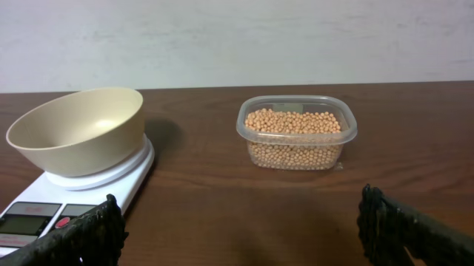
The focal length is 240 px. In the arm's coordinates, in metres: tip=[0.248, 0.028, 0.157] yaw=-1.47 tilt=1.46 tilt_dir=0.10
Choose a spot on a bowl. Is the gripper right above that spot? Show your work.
Bowl: at (78, 134)
Spot straight below the gripper: below the image
Error right in the image ~ -0.264 m
Error up in the image ~ 0.267 m
Image right, in the arm's axes = (cos(yaw), sin(yaw)) = (cos(-1.47), sin(-1.47)) = (0.101, -0.995)
Image up, in the arm's axes = (-sin(yaw), cos(yaw)) = (0.995, 0.101)
Move = error right * image right + error up * image up = -0.264 * (0.101, -0.995) + 0.267 * (0.995, 0.101) = (0.239, 0.290) m
New position = tip + move = (0.248, 0.028) + (0.239, 0.290) = (0.487, 0.318) m
Length of the move = sqrt(0.239**2 + 0.290**2) = 0.376 m
Lined up (within 0.02 m)? 0.376 >= 0.02, so no
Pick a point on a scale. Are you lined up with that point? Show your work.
Scale: at (58, 198)
Spot straight below the gripper: below the image
Error right in the image ~ -0.239 m
Error up in the image ~ 0.155 m
Image right, in the arm's axes = (cos(yaw), sin(yaw)) = (cos(-1.47), sin(-1.47)) = (0.101, -0.995)
Image up, in the arm's axes = (-sin(yaw), cos(yaw)) = (0.995, 0.101)
Move = error right * image right + error up * image up = -0.239 * (0.101, -0.995) + 0.155 * (0.995, 0.101) = (0.130, 0.253) m
New position = tip + move = (0.248, 0.028) + (0.130, 0.253) = (0.378, 0.281) m
Length of the move = sqrt(0.130**2 + 0.253**2) = 0.284 m
Lined up (within 0.02 m)? 0.284 >= 0.02, so no
